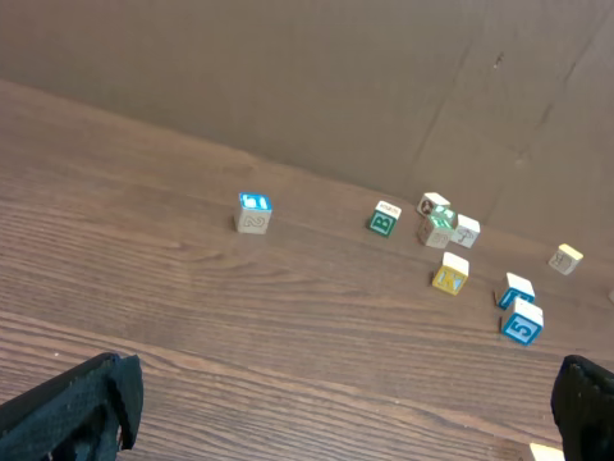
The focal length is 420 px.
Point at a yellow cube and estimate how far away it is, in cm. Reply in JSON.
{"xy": [453, 273], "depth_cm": 44.6}
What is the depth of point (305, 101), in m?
0.581
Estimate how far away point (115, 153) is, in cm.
48.4
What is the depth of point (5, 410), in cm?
6.6
